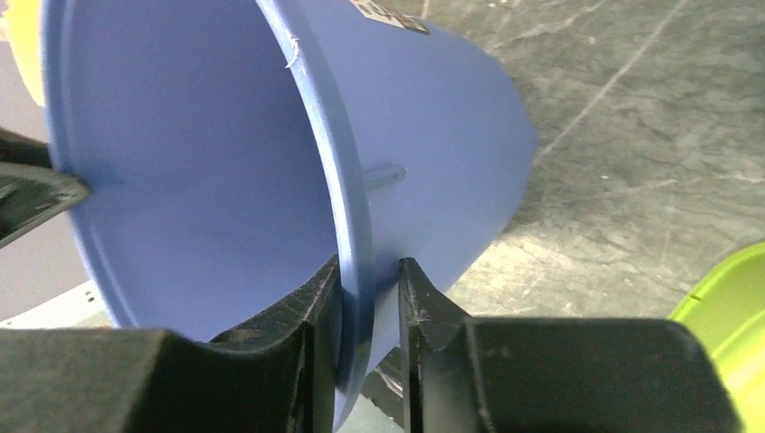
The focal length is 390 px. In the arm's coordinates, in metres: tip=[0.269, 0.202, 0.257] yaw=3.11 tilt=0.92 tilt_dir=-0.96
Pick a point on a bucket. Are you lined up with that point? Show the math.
Bucket: at (285, 133)
Where the gripper would land, going straight down: (463, 232)
Gap right in the picture ≈ -0.153 m
Gap up in the picture ≈ 0.053 m
Picture right, in the arm's axes = (cos(yaw), sin(yaw)) = (cos(3.11), sin(3.11)) = (-1.000, 0.032)
Picture up, in the arm's axes = (-sin(yaw), cos(yaw)) = (-0.032, -1.000)
Move = gap right * picture right + gap up * picture up = -0.153 * (-1.000, 0.032) + 0.053 * (-0.032, -1.000) = (0.151, -0.058) m
New position = tip + move = (0.269, 0.202) + (0.151, -0.058) = (0.420, 0.144) m
Distance to move = sqrt(0.151^2 + (-0.058)^2) = 0.162 m
Lined up (within 0.02 m)? 0.162 >= 0.02, so no
